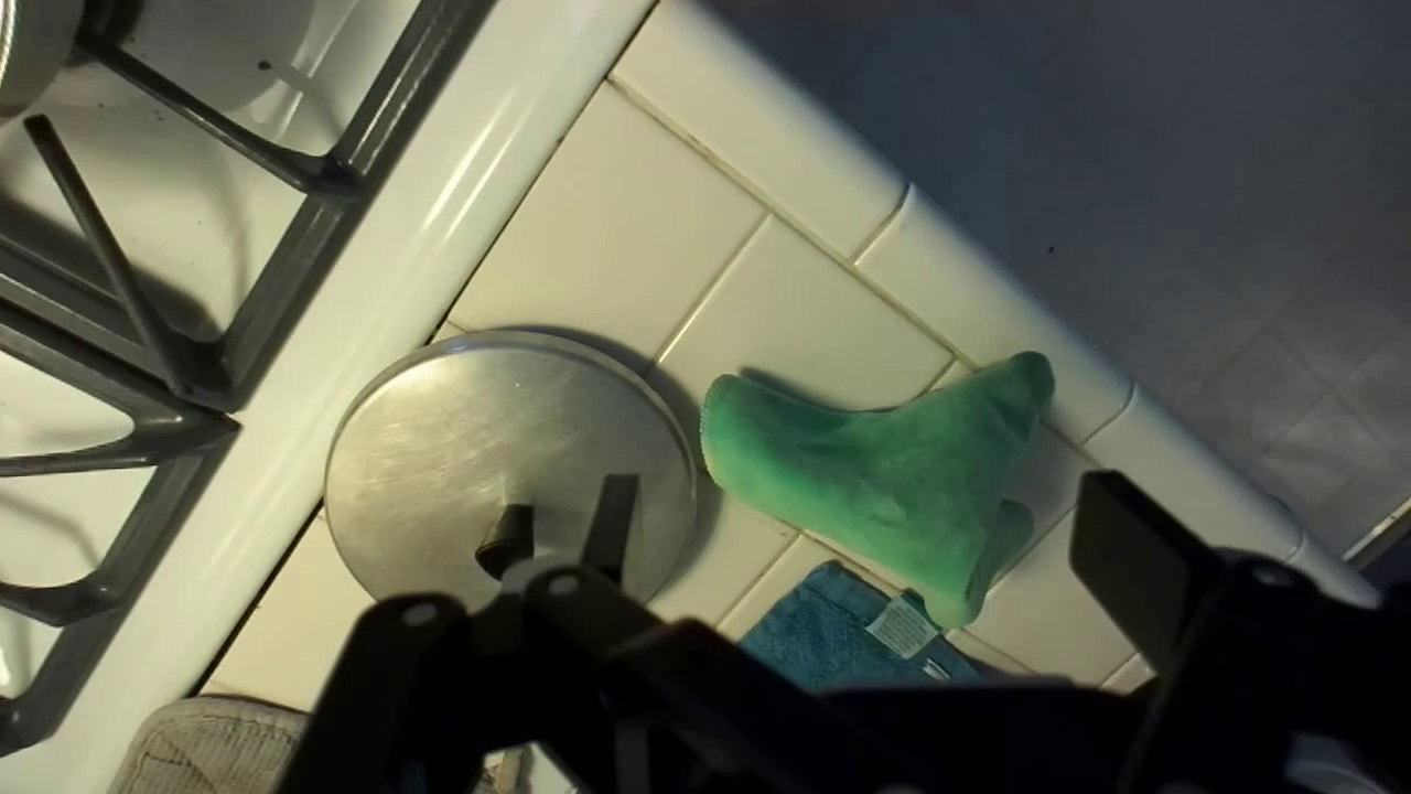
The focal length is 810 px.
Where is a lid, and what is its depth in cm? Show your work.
Pixel: (497, 422)
Edges: (326, 478), (690, 459)
Apparent size = √((690 - 326)² + (478 - 459)²) = 364 px
True size ≈ 15.1 cm
Distance from the camera = focal length × true size / apparent size = 810 × 15.1 / 364 = 33.6 cm
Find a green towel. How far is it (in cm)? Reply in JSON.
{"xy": [884, 478], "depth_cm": 30.5}
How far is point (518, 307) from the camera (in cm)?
33.4
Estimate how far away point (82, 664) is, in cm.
39.1
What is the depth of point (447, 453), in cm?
33.6
